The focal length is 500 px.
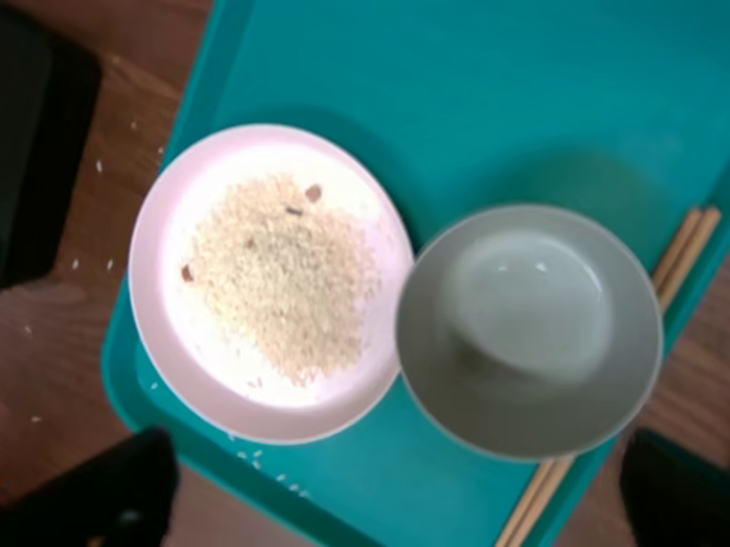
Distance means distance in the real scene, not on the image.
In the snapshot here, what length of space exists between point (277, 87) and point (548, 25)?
0.155m

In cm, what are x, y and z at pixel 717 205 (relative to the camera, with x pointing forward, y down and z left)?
(22.7, -3.3, -17.1)

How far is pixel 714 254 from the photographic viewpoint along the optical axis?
0.221 metres

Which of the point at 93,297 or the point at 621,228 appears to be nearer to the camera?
the point at 621,228

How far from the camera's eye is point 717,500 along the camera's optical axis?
0.064 m

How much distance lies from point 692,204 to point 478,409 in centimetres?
14.9

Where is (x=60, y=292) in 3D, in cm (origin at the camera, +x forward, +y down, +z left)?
(36.9, 1.4, 21.9)

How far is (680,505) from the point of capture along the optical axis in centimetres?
7.2

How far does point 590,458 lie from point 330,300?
0.165 m

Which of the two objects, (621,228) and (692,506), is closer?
(692,506)

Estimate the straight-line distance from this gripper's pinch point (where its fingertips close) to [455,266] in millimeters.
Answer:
178

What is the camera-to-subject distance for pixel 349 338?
29.2cm

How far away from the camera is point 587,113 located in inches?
9.64

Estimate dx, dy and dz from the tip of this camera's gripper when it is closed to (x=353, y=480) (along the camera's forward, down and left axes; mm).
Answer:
(213, 95, 13)

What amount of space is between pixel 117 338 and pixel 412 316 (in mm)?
211

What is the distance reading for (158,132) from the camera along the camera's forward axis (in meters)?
0.328

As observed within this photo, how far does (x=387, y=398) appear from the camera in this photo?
29.6 centimetres

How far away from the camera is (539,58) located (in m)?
0.250

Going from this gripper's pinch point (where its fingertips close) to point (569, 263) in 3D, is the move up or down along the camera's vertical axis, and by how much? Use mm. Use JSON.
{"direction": "up", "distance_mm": 40}

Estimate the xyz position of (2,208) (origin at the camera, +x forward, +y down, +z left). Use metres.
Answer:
(0.375, -0.047, 0.264)

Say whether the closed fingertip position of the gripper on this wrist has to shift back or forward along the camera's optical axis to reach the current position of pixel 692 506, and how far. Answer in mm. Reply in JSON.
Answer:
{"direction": "back", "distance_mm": 26}

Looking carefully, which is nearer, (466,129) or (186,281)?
(466,129)

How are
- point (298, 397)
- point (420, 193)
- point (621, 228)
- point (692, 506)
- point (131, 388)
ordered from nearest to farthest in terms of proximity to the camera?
point (692, 506)
point (621, 228)
point (420, 193)
point (298, 397)
point (131, 388)

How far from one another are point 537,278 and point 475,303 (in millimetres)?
36

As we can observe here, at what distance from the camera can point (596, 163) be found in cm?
24.6

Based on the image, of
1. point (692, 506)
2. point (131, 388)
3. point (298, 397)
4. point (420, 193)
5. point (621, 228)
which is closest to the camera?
point (692, 506)

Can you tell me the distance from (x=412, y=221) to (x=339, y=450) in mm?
150
